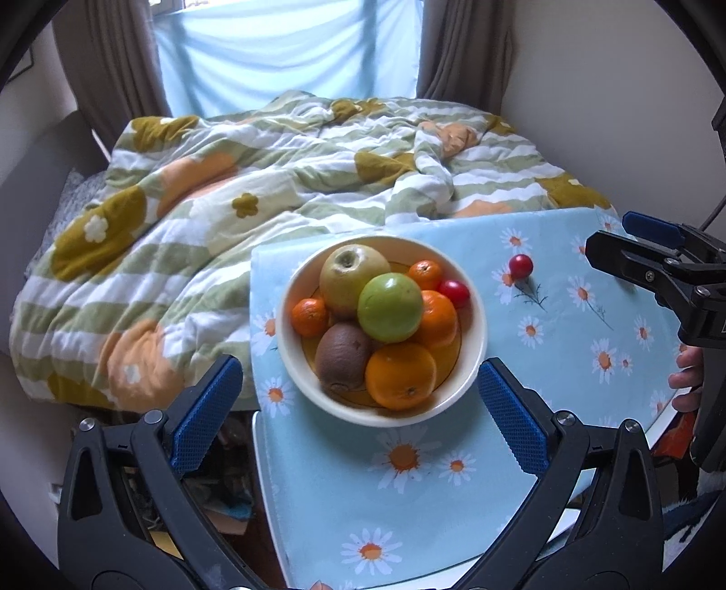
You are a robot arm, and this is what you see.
Operator: Which is farther out, pixel <394, 70> or pixel <442, 242>?
Robot: pixel <394, 70>
Operator: Could you tell me how far apart pixel <442, 242> and pixel <394, 70> really are, in centimetres? Number only.
Robot: 134.9
Operator: Looking at this photo, what's the depth of pixel <342, 159>, in centimetres? Number only.
Robot: 68.8
Operator: Can you see whether pixel <466, 377> or pixel <430, 115> is farther from the camera?
Robot: pixel <430, 115>
